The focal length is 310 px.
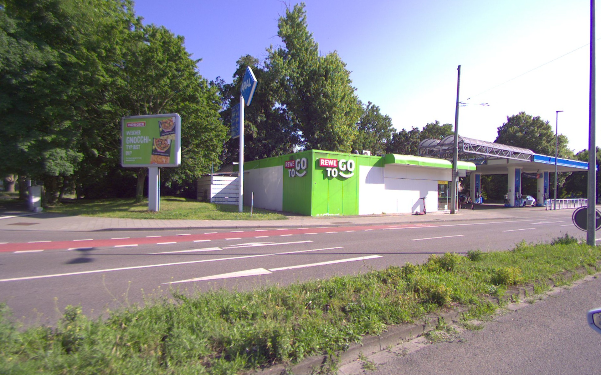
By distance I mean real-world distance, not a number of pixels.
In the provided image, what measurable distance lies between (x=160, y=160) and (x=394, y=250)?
14320 mm

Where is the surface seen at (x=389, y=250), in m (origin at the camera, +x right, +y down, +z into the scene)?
(2.24, 1.49, 7.90)

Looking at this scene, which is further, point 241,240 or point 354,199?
point 354,199

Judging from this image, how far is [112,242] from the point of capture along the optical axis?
351 inches

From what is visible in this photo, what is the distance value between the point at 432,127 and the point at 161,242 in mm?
62060

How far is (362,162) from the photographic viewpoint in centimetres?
2004

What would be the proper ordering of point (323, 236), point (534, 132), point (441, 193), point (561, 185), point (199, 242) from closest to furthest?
point (199, 242), point (323, 236), point (441, 193), point (534, 132), point (561, 185)

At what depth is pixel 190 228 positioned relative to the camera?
1268 cm

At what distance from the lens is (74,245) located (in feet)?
27.0

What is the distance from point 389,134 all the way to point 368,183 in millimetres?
40779

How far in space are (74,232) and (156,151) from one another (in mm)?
7173

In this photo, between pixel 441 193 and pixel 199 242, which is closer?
pixel 199 242

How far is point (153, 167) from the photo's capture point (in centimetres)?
1750

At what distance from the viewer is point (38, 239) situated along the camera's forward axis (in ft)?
30.4

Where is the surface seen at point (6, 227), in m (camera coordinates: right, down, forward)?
(-12.26, 1.52, 12.76)

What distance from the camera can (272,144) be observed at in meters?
38.2

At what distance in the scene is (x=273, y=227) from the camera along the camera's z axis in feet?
44.0

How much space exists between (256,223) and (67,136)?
12619mm

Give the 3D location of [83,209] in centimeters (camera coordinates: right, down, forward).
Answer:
(-1261, 108, 1769)

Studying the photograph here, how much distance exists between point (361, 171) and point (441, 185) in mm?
8946

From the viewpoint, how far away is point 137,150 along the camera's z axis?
17.7 metres

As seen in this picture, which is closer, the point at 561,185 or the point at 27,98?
the point at 27,98

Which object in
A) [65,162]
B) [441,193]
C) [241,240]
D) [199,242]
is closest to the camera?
[199,242]
